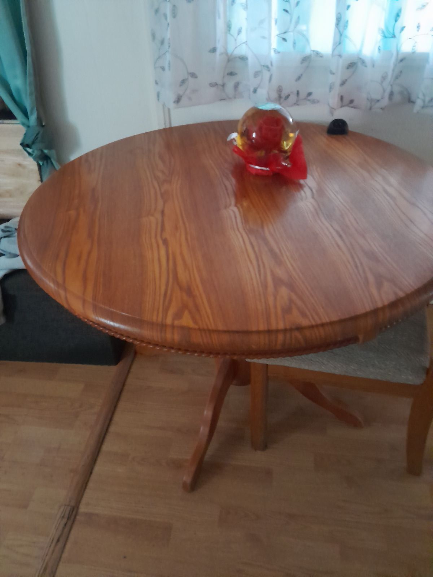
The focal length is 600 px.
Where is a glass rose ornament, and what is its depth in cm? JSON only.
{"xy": [270, 142], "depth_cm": 129.6}
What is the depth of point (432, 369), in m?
1.272
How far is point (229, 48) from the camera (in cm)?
151.3
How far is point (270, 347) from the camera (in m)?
0.958
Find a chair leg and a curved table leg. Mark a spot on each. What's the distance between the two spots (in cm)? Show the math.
Chair leg: at (258, 405), depth ≈ 146.8 cm
Curved table leg: at (209, 421), depth ≈ 153.1 cm
Difference across the image ≈ 13.1 cm
Depth difference = 153.1 - 146.8 = 6.3 cm
Distance = √(difference across the image² + depth difference²) = √(13.1² + 6.3²) = 14.5 cm
